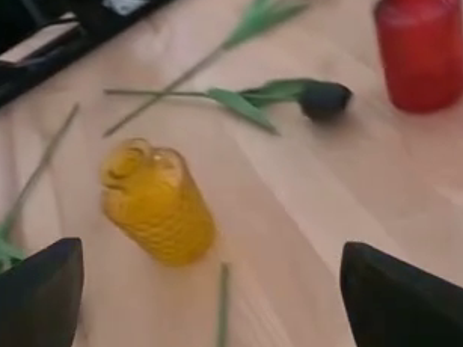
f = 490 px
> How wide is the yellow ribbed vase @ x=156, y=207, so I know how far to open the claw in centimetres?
6.6 cm
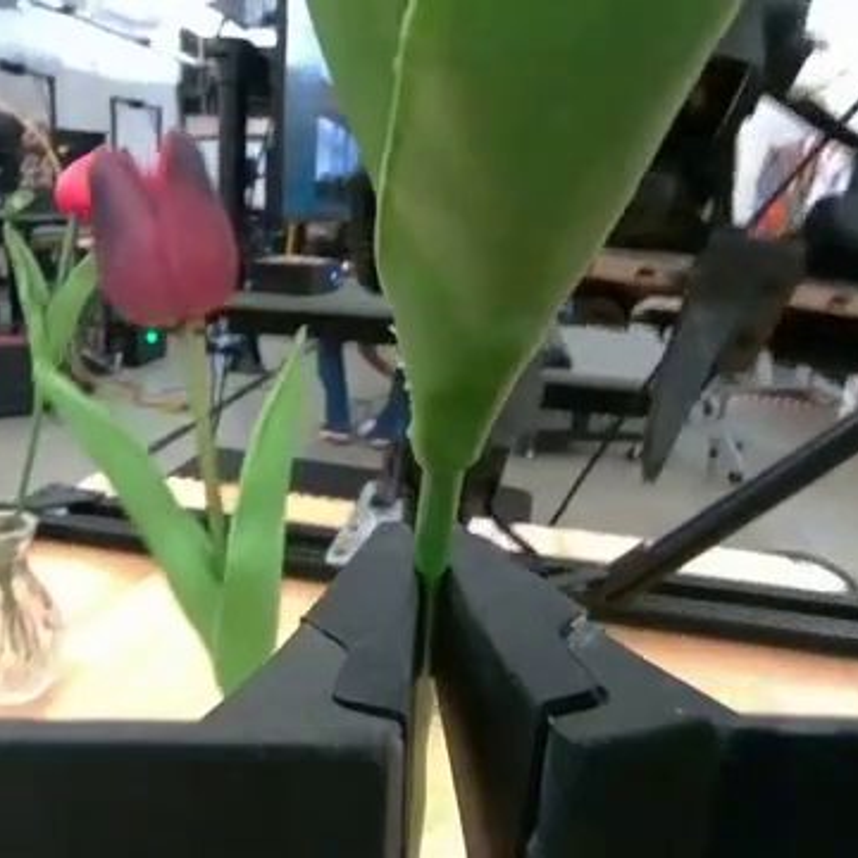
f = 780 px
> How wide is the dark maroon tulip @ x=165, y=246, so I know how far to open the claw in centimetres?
3.4 cm
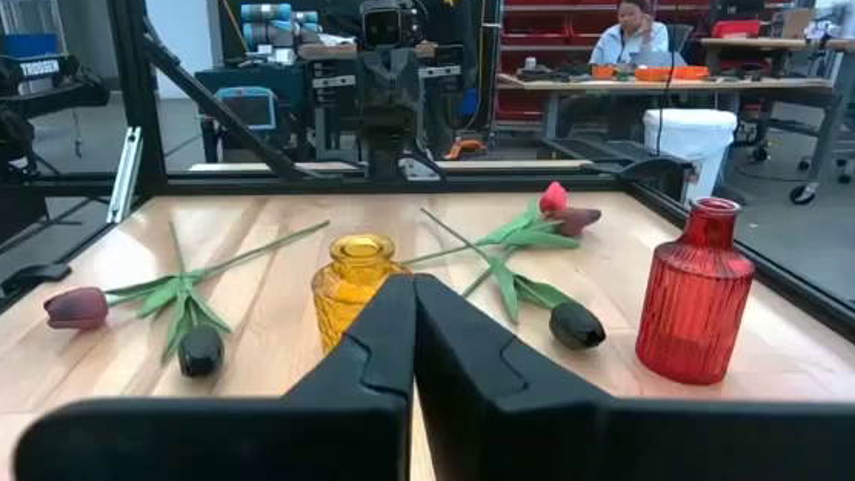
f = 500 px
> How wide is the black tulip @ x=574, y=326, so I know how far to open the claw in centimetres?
4.0 cm
